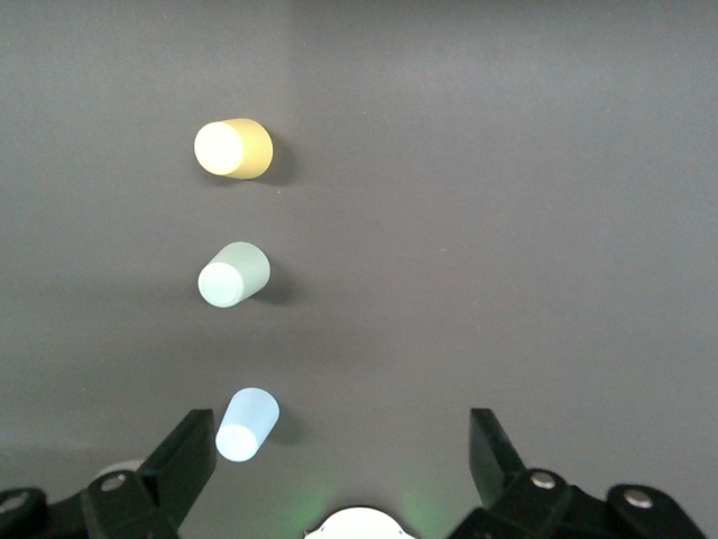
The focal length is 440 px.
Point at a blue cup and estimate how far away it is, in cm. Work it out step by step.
Location: (248, 422)
Edges: (229, 459), (264, 390)
Apparent span = √((264 - 229)² + (459 - 390)²) = 77 px
Physical span ≈ 10.7 cm
Distance from the camera = focal length · physical span / apparent span = 440 · 10.7 / 77 = 61.1 cm
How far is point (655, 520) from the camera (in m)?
0.089
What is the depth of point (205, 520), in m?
0.719
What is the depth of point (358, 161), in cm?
55.7
